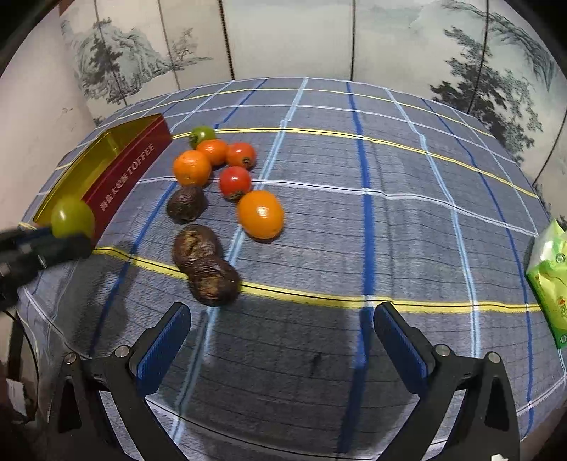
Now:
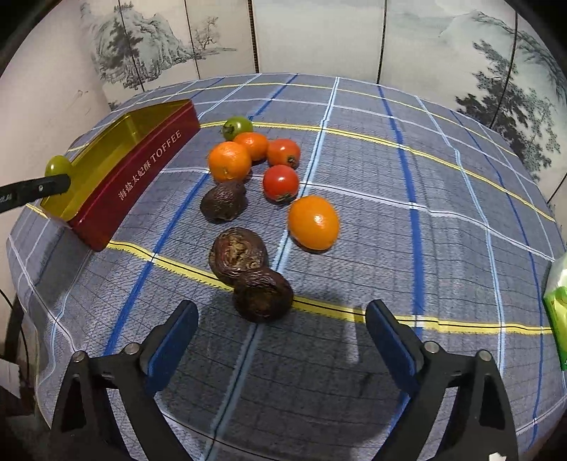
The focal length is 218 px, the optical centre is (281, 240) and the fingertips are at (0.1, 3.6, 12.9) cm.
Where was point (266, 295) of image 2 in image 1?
[212, 279]
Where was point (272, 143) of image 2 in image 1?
[231, 148]
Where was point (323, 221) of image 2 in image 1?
[266, 212]
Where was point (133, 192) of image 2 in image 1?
[113, 203]
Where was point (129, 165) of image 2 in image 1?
[108, 178]
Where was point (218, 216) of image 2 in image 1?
[181, 217]
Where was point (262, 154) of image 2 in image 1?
[222, 159]
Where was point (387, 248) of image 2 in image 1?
[337, 233]
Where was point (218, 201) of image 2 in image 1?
[178, 203]
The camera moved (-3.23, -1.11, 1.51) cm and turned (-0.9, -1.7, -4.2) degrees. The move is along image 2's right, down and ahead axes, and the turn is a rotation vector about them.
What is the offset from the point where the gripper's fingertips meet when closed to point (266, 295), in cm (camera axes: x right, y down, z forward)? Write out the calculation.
Match in image 1: (212, 279)
Lens distortion: small
Corrected for the turn = (212, 279) rotated by (0.9, 1.7, 4.2) degrees = (217, 270)
Parallax in x = 217 − 266 = -49 px
Pixels from centre = 217 − 281 = -64 px
Depth = (focal length × move right − pixels from centre × move ahead) / parallax = (218 × (-3.23) − (-64) × 1.51) / (-49) = (-704.14 − (-96.64)) / (-49) = -607.5 / (-49) = 12.4 cm
Right of the camera = (x − centre x) × depth / focal length = (266 − 281) × 12.4 / 218 = -0.9 cm
Down from the camera = (y − centre y) × depth / focal length = (295 − 240) × 12.4 / 218 = 3.1 cm
Offset = (right, down, depth) − fingertips = (-0.9, 3.1, 12.4) − (0.1, 3.6, 12.9) = (-1.0, -0.5, -0.5) cm
If I closed now, would that point be between the fingertips? yes
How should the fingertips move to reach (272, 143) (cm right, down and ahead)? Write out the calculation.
Match in image 1: (231, 148)
Lens distortion: too large to triangulate
Depth by eye ≈ 19.7 cm
Right of the camera ≈ -0.9 cm
Down from the camera ≈ -9.4 cm
Offset = (right, down, depth) − fingertips = (-0.9, -9.4, 19.7) − (0.1, 3.6, 12.9) = (-1.0, -13.0, 6.8) cm
If I closed now, would that point be between the fingertips? no
